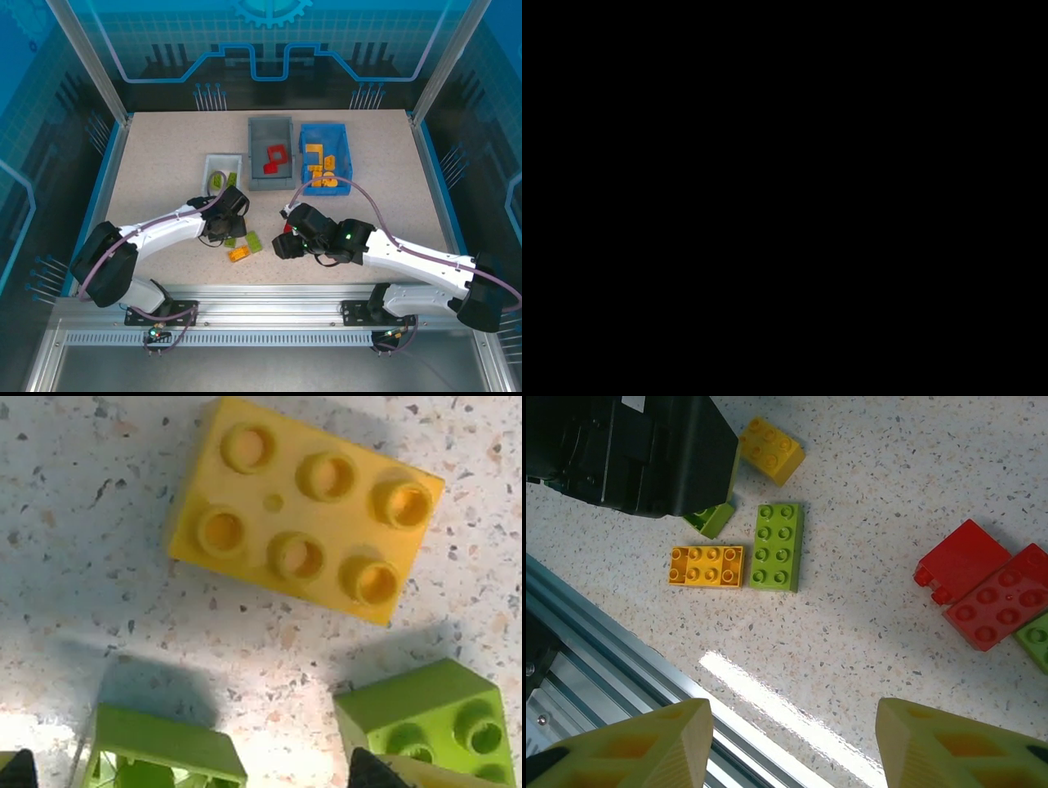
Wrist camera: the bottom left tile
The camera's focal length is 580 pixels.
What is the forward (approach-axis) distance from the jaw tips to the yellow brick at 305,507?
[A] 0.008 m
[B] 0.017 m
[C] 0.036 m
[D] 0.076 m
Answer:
[C]
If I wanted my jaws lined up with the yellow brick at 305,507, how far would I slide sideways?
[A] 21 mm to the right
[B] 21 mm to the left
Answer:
[A]
